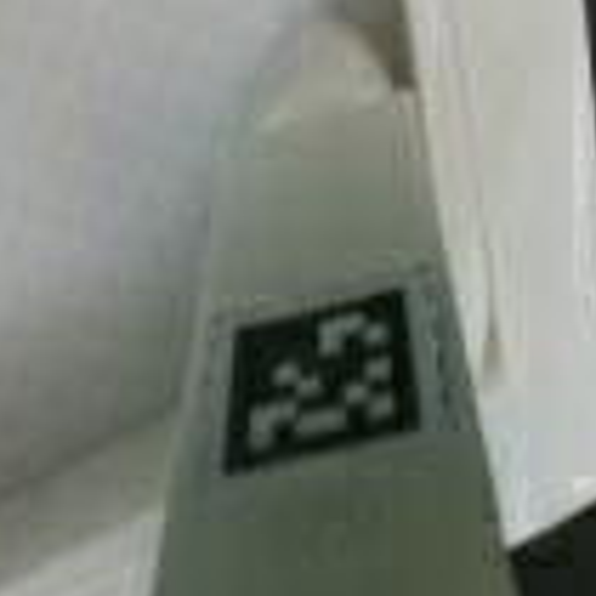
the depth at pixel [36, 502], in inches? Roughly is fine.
about 8 inches
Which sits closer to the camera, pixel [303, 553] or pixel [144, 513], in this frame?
pixel [303, 553]
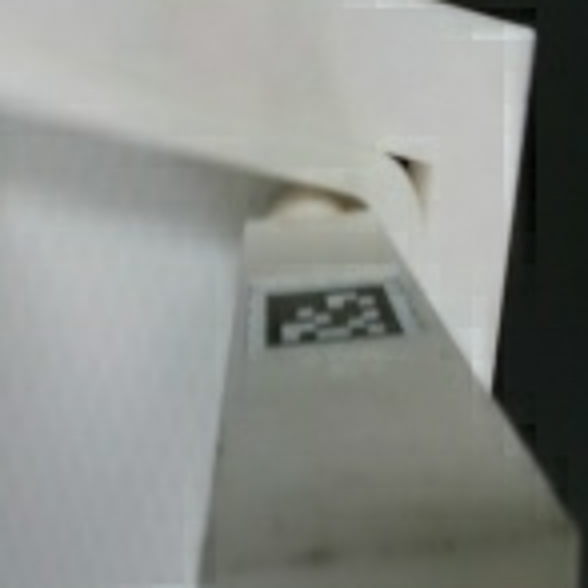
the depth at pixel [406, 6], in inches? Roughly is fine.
about 6 inches
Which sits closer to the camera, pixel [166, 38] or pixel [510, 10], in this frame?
pixel [166, 38]
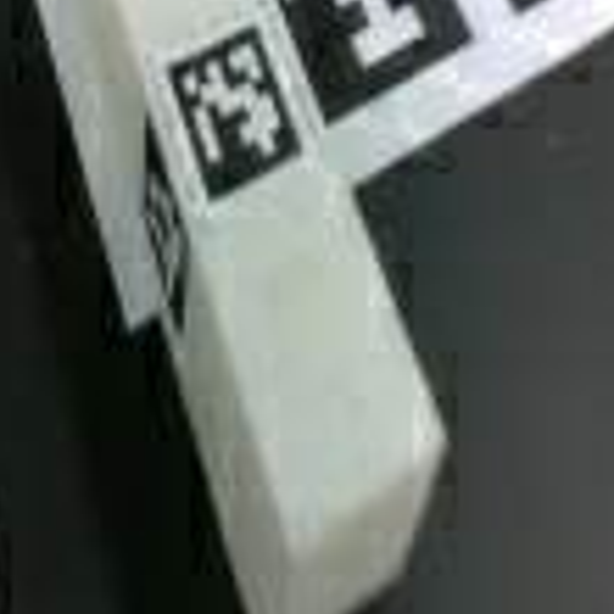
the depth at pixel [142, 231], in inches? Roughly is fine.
about 7 inches
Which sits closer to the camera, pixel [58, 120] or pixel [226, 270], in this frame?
pixel [226, 270]
